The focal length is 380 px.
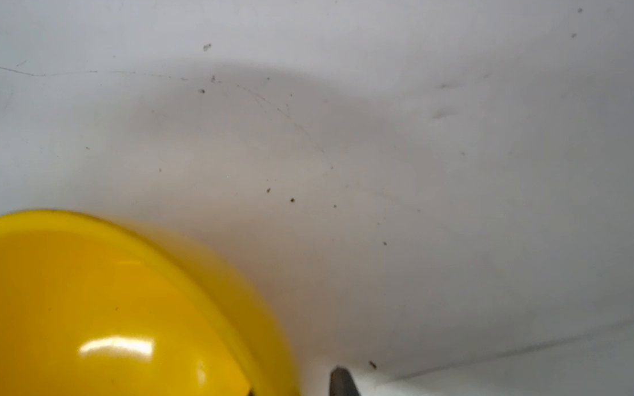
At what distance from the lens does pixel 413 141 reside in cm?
11.6

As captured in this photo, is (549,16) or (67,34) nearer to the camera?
(549,16)

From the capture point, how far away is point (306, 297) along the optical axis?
12.7 cm

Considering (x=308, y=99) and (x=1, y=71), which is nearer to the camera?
(x=308, y=99)

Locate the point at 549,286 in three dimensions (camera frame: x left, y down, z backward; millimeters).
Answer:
(-65, 23, -112)

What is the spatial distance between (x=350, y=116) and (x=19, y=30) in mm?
135

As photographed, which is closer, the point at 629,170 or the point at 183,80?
the point at 629,170

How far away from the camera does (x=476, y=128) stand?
0.112 meters

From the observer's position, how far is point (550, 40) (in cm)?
10.6

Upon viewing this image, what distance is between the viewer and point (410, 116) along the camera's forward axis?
0.115 metres

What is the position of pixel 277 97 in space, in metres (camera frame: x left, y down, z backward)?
(0.013, -0.031, -0.123)

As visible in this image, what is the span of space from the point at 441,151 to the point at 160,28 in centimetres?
10.2

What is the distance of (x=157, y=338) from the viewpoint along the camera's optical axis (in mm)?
122

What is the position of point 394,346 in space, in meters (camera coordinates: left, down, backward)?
(-0.024, 0.043, -0.123)

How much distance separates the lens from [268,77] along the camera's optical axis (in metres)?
0.123

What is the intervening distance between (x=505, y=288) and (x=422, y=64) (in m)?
0.066

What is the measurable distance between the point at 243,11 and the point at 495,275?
0.109 meters

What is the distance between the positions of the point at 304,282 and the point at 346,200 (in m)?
0.029

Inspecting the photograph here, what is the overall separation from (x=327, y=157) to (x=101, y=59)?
0.091 m

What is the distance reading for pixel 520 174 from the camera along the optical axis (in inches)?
4.38

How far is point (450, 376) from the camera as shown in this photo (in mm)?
120
